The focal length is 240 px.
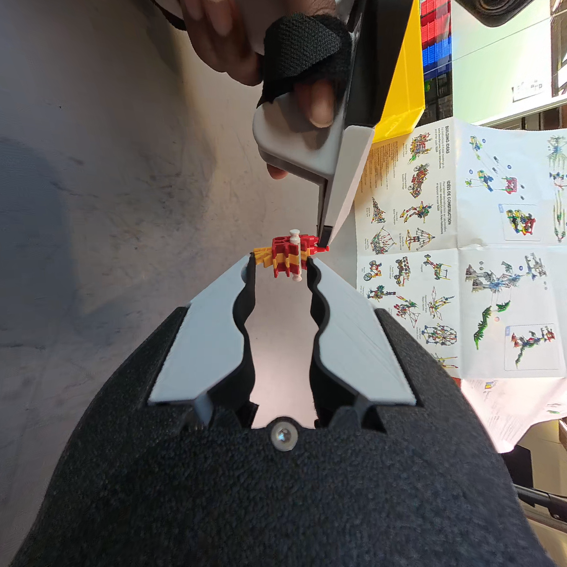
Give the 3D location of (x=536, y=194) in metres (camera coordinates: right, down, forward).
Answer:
(0.379, -0.134, 0.357)

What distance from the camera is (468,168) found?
1.136 feet

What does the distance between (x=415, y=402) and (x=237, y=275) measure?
0.277ft

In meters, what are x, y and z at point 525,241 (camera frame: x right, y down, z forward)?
(0.348, -0.061, 0.343)

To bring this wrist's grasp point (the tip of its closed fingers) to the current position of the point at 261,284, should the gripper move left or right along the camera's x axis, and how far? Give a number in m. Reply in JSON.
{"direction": "left", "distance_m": 0.019}

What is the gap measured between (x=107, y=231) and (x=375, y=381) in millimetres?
131

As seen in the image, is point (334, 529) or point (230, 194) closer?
point (334, 529)

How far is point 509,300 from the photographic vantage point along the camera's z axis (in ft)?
1.091

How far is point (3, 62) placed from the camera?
0.288 ft

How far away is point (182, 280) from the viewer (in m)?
0.145

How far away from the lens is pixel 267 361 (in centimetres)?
21.0

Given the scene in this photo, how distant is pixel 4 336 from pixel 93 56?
0.128 m

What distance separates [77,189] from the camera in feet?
0.344

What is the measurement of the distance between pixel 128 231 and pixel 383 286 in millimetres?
367

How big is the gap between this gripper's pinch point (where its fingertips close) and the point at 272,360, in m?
0.107

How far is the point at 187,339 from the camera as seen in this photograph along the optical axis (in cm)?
8.0

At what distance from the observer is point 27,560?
0.039 m

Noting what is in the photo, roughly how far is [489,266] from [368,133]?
0.334 m

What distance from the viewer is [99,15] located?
0.113m

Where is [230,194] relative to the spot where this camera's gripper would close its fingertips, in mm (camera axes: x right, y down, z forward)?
(-40, -52, 27)

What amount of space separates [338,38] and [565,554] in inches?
157.62

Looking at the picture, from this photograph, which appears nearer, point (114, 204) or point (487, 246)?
point (114, 204)

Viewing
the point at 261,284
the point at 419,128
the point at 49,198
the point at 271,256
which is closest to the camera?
the point at 49,198

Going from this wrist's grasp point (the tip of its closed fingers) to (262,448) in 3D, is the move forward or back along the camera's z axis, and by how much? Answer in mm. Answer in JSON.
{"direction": "back", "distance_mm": 103}

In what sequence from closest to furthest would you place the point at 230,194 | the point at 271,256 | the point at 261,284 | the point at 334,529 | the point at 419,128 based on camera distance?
the point at 334,529
the point at 271,256
the point at 230,194
the point at 261,284
the point at 419,128

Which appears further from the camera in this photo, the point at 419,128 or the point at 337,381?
the point at 419,128

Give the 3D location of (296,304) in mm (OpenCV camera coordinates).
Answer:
(14, 23, 253)
